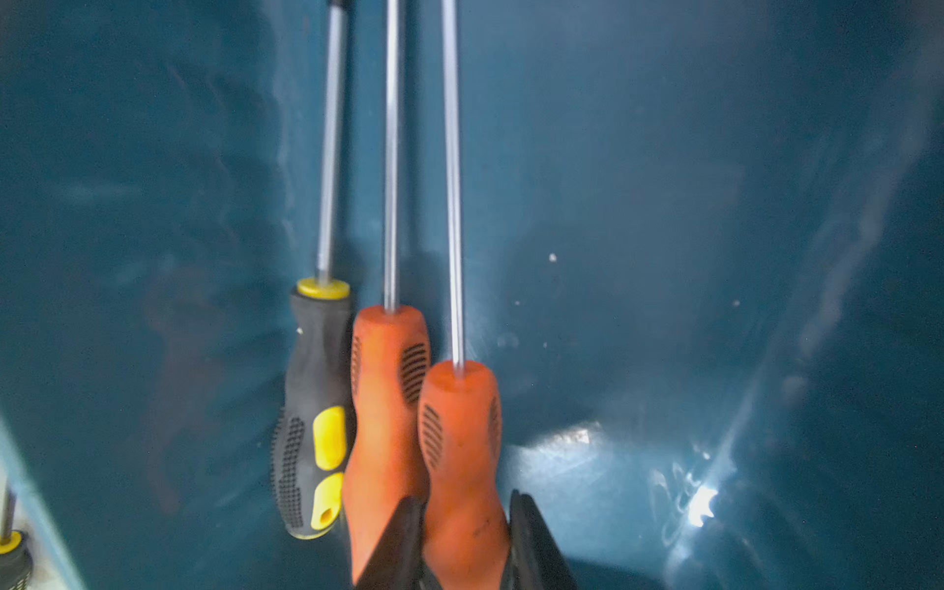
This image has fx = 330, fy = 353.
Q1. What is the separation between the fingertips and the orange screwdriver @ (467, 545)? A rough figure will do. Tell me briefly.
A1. About 1 inch from the orange screwdriver @ (467, 545).

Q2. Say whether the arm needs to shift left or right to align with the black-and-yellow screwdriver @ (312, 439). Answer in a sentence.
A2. It's left for the black-and-yellow screwdriver @ (312, 439).

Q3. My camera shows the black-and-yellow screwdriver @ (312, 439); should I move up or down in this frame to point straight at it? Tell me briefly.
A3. Up, in its own frame.

